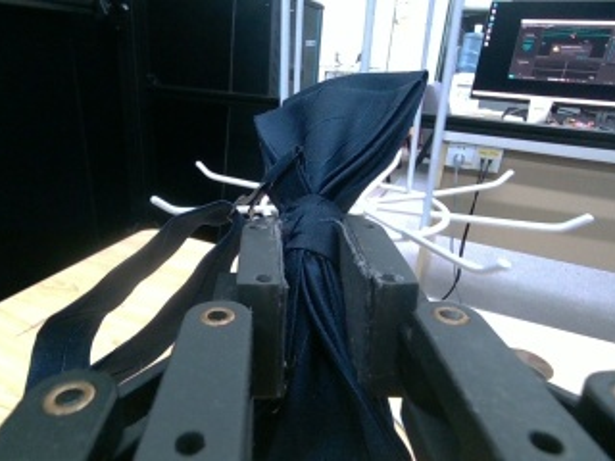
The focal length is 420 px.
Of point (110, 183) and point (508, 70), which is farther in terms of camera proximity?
point (508, 70)

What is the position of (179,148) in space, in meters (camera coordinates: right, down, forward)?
(-0.454, -0.289, 1.447)

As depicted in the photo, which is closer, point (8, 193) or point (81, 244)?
point (8, 193)

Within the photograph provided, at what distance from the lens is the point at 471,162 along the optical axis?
1.44 metres

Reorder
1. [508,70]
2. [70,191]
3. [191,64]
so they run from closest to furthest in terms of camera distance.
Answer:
[70,191] < [191,64] < [508,70]

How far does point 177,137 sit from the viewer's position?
56.50 inches

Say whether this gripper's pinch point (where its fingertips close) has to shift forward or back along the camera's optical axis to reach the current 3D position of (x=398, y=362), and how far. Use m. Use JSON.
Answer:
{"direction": "back", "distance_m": 0.034}

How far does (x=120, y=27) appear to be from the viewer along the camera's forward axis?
1276 millimetres

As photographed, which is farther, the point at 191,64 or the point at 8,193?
the point at 191,64

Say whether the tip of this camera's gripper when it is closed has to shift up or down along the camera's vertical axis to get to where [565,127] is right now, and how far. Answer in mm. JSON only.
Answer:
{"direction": "up", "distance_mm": 249}

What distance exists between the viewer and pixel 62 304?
1.491 ft

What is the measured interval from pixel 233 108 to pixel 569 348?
1.15m

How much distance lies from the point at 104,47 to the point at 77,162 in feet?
1.23

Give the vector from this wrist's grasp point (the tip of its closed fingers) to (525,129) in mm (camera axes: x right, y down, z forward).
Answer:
(524, -250, 934)

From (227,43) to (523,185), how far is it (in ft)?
3.50

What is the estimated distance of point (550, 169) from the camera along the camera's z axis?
4.535 feet

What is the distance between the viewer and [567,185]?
54.49 inches

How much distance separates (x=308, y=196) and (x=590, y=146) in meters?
1.12

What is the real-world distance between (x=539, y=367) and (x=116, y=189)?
137.5 centimetres

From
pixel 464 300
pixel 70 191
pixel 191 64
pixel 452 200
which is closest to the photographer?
pixel 70 191

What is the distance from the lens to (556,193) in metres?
1.40

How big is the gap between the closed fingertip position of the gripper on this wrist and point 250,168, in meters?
1.42

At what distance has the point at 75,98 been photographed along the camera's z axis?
1.22 meters

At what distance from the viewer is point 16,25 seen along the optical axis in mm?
1026

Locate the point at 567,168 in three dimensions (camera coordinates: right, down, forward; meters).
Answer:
(0.812, -0.196, 1.366)

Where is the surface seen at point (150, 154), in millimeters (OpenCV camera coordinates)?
(-558, -270, 1444)

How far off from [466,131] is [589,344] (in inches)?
28.23
